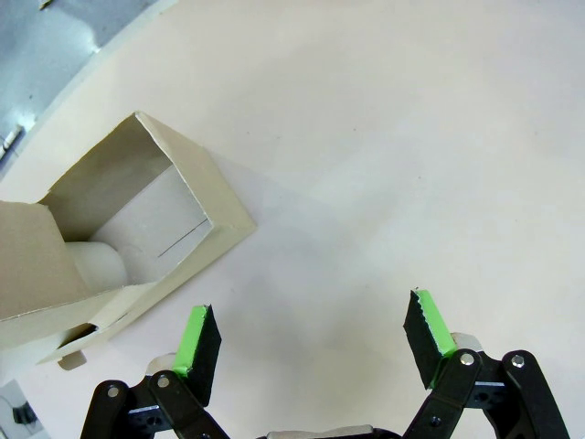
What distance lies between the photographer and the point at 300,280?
0.240 m

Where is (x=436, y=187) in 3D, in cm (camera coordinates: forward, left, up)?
(22.8, -10.6, 2.8)

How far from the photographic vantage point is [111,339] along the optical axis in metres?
0.262

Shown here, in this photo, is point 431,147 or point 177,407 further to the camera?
point 431,147

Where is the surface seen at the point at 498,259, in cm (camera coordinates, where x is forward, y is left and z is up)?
(21.7, -15.6, -2.6)

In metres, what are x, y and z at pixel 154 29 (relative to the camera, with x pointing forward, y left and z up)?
(0.274, 0.139, 0.196)

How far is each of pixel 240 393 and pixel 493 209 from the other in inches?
9.63

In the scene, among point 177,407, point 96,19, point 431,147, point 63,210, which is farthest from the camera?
point 96,19

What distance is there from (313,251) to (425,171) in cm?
10.2

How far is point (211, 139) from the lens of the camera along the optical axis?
0.256 metres

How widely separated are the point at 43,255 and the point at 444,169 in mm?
269

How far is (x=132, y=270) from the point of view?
26.1cm

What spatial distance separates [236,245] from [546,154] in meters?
0.266

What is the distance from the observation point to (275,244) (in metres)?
0.244

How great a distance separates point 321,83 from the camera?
0.804ft

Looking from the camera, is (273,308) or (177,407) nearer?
(177,407)

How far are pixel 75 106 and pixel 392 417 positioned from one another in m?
0.420

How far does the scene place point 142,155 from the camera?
21.4 cm

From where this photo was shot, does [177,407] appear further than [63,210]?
No

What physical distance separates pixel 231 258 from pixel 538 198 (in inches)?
9.85

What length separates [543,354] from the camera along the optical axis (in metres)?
0.204

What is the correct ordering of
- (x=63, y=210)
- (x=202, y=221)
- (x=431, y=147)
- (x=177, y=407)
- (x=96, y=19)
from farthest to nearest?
(x=96, y=19)
(x=202, y=221)
(x=431, y=147)
(x=63, y=210)
(x=177, y=407)

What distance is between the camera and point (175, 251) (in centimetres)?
25.6
